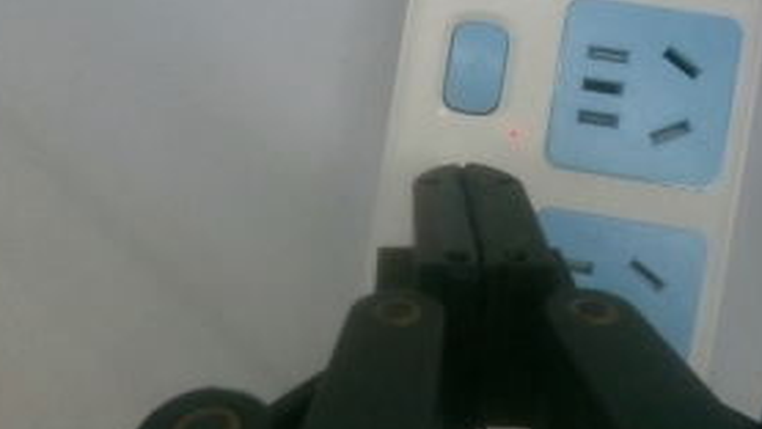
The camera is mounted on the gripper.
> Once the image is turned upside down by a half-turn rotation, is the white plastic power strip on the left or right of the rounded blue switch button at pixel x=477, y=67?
left
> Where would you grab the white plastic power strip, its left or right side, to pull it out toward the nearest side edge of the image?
right
